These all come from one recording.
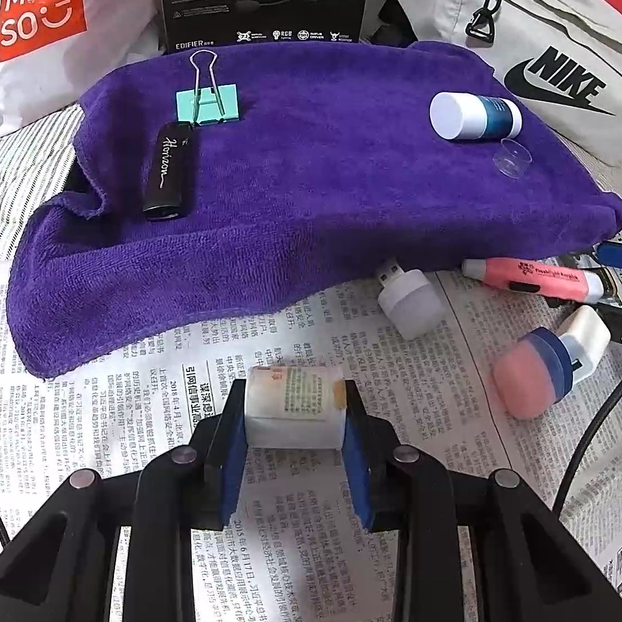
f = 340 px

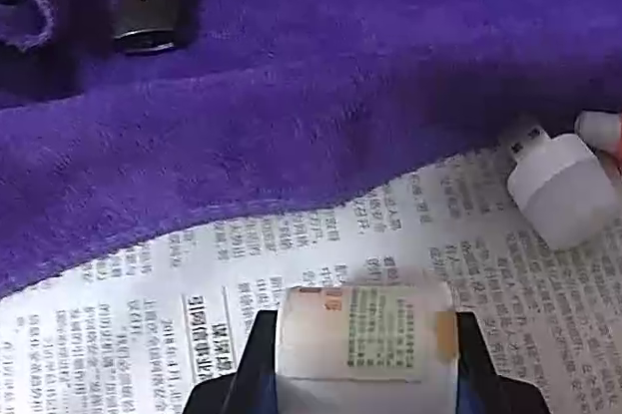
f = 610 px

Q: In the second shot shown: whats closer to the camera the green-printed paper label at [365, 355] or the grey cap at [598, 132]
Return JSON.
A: {"estimate": "green-printed paper label"}
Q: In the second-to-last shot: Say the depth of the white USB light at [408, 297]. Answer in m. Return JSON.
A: {"estimate_m": 0.129}
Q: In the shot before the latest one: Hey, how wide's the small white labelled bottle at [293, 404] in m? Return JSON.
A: {"estimate_m": 0.032}
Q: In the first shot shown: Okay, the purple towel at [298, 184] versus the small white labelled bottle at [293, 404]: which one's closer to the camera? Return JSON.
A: {"estimate": "small white labelled bottle"}
